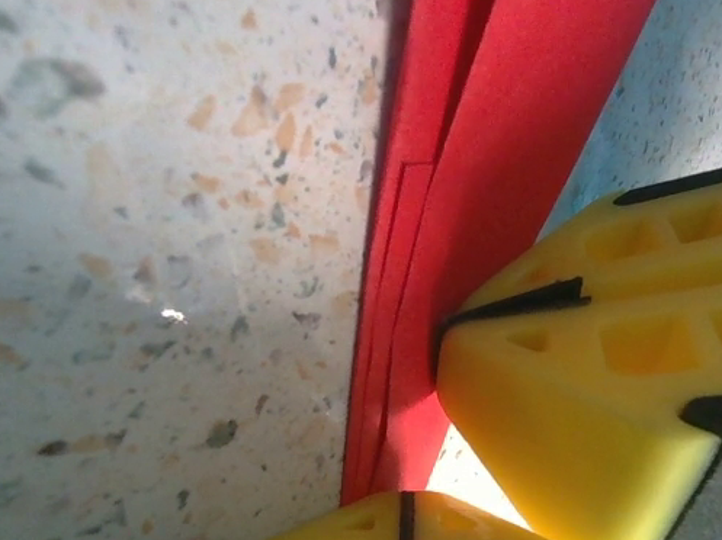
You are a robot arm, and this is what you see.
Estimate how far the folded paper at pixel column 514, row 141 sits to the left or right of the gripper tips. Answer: Around 1.5 cm right.
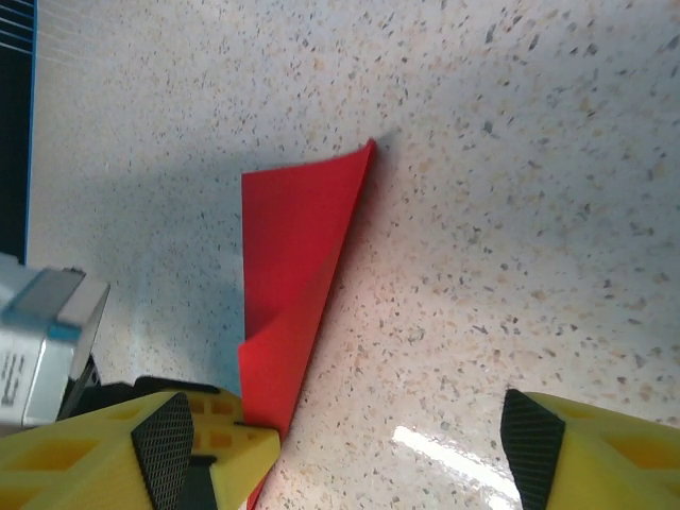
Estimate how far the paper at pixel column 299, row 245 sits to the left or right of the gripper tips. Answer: Around 2.2 cm left.
